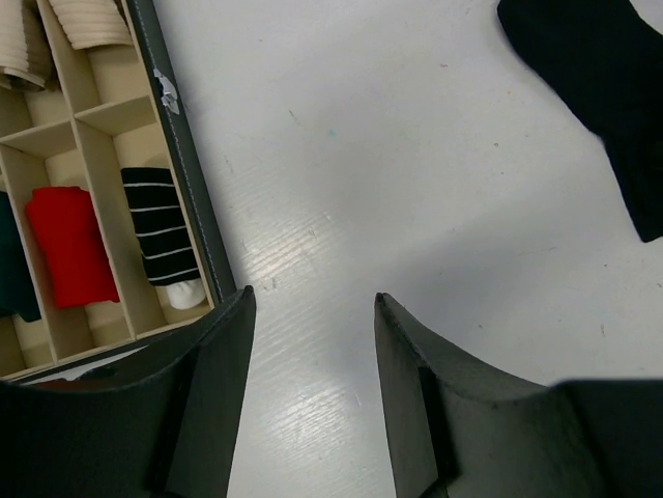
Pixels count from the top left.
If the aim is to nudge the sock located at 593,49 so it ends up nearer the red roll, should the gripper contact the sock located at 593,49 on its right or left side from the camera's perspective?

right

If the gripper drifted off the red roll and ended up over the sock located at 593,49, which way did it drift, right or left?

right

